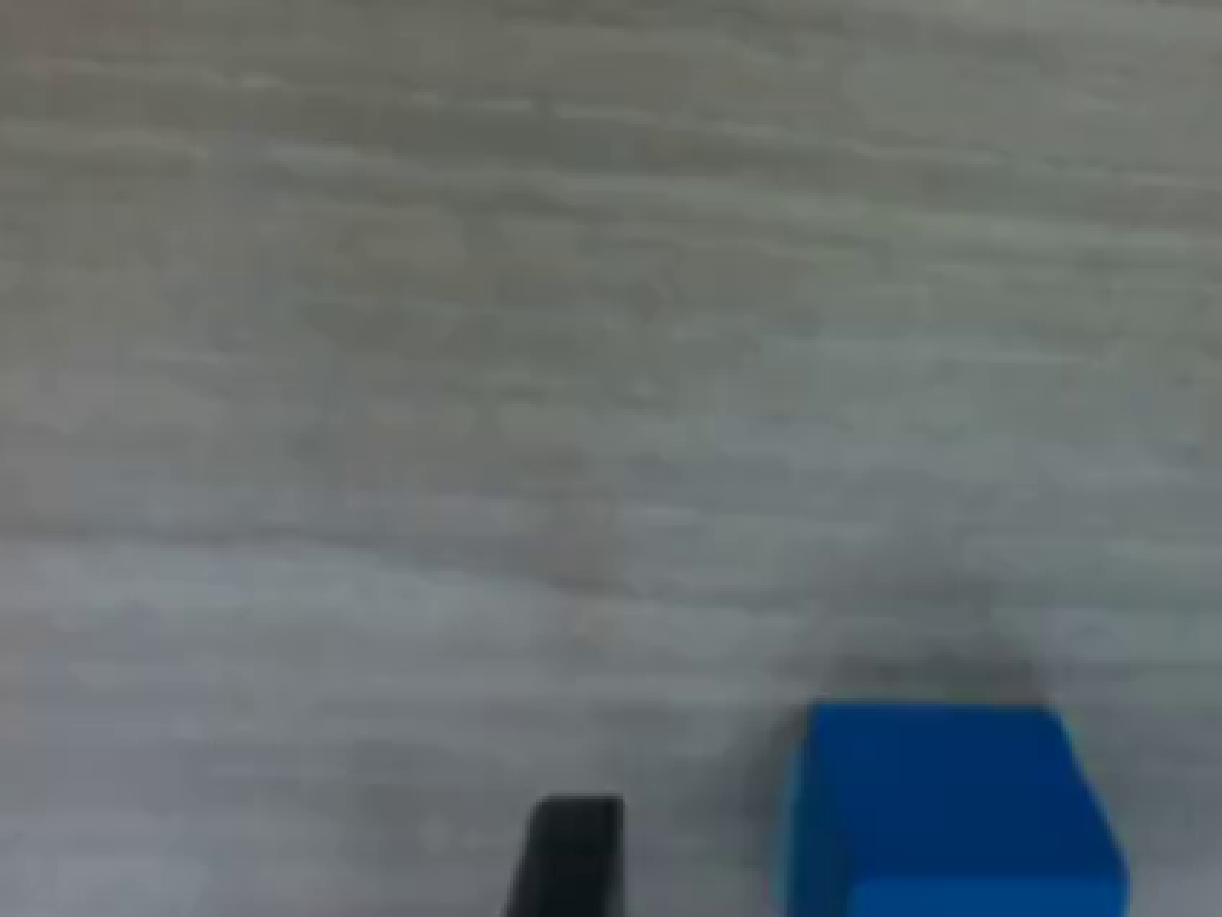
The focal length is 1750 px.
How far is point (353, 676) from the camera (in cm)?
16.6
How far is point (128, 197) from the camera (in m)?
0.149
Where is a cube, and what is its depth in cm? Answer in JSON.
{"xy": [929, 814], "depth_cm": 15.9}
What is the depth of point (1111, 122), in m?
0.157
